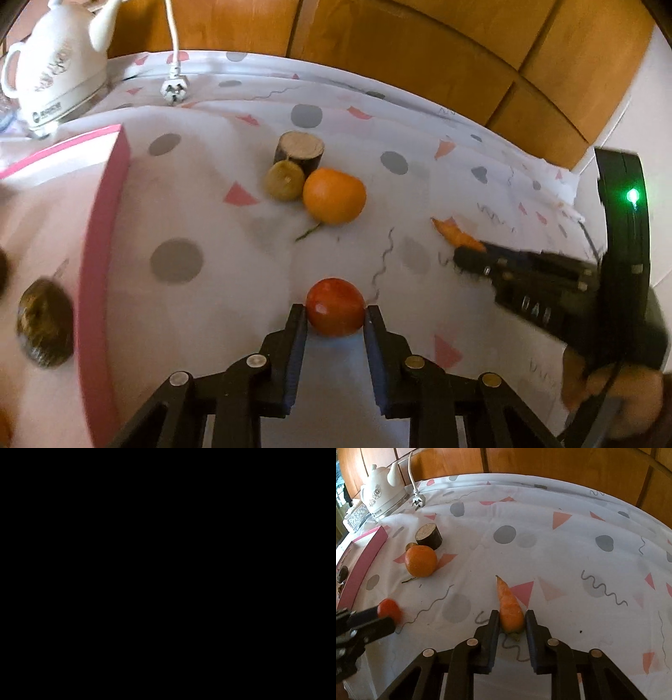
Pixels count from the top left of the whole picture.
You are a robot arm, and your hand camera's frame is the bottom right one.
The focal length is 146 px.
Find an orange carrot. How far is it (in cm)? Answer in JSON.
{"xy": [509, 607], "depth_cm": 11.8}
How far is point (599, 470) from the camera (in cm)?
20.5
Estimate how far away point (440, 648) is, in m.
0.11
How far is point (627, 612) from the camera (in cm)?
11.8
